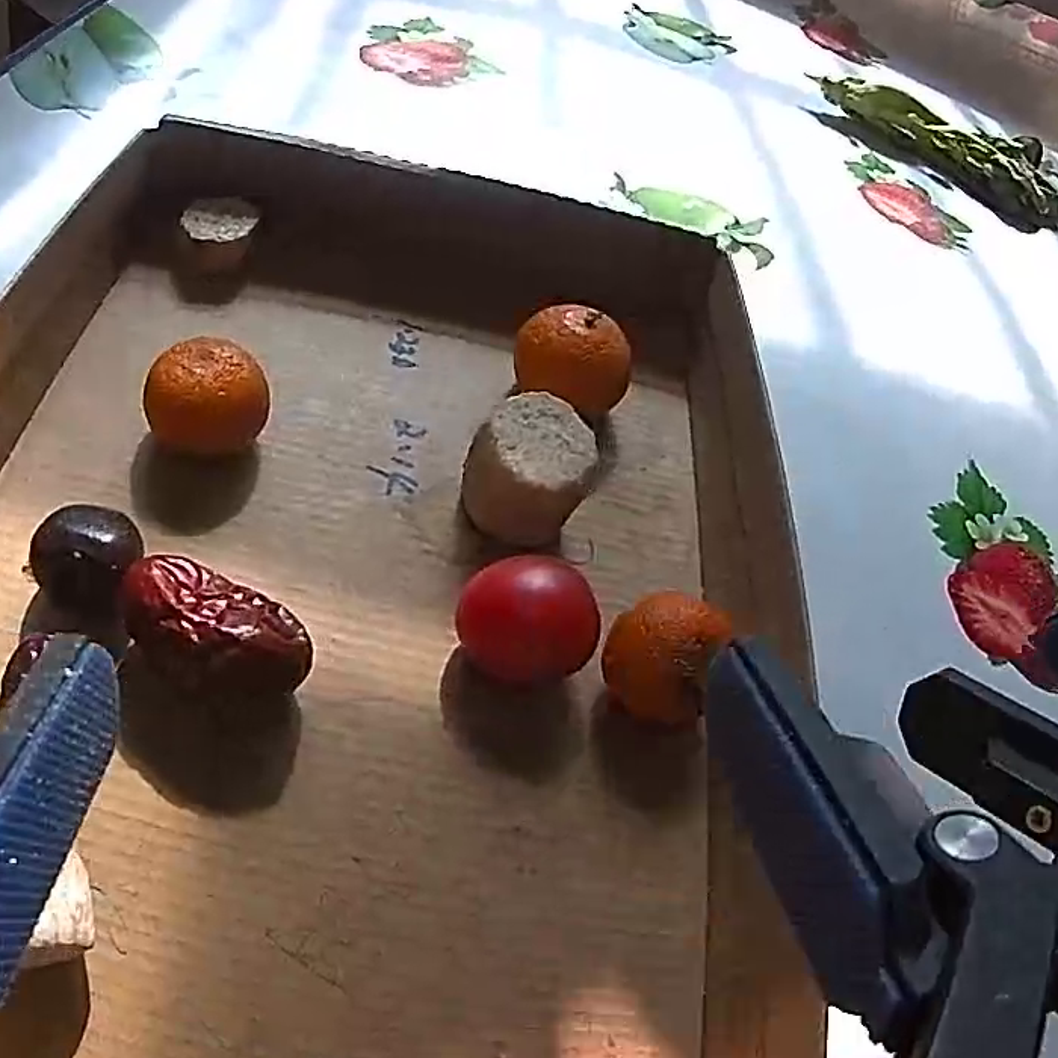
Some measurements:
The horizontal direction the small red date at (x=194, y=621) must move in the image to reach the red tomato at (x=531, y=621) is right.
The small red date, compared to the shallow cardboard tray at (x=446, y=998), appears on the left side in the image.
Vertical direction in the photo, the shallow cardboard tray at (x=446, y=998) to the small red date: up.
